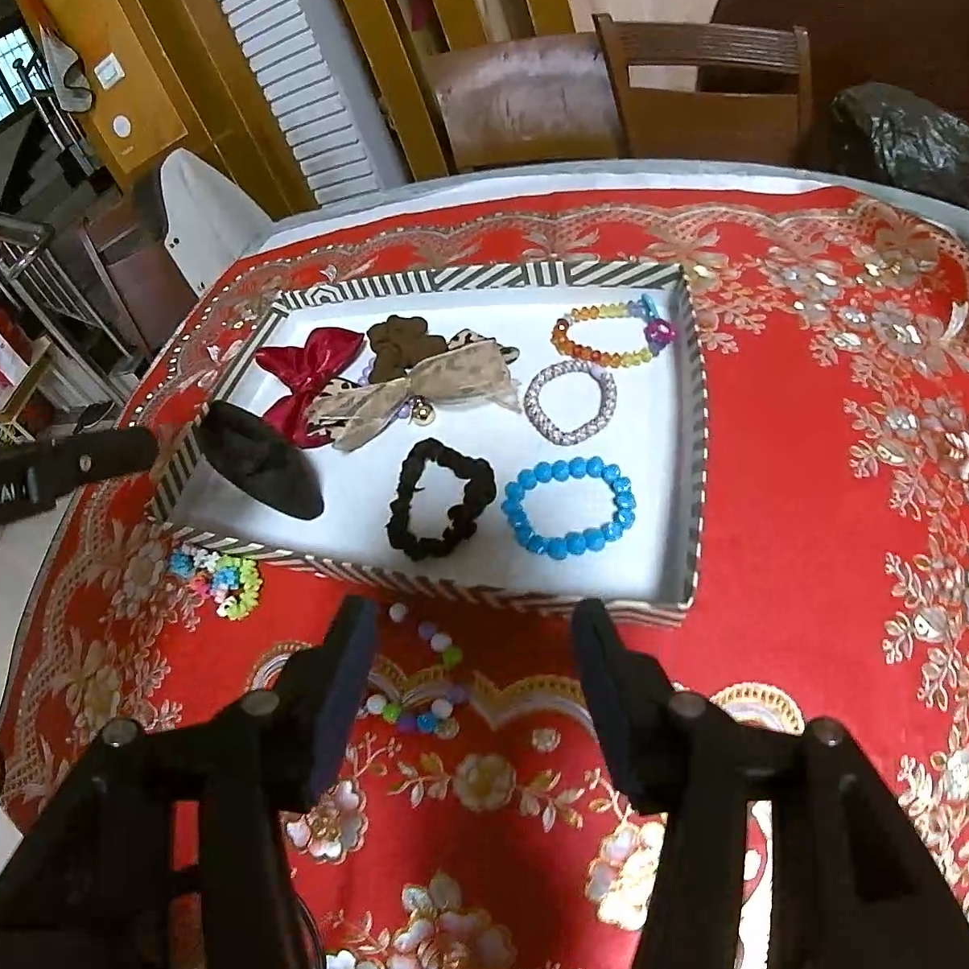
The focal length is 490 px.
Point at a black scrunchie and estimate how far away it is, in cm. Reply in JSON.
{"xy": [479, 492], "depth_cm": 26.1}
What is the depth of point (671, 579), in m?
0.21
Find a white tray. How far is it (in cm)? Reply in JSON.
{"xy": [644, 576], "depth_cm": 21.7}
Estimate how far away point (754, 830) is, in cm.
14.0
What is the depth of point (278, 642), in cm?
24.9
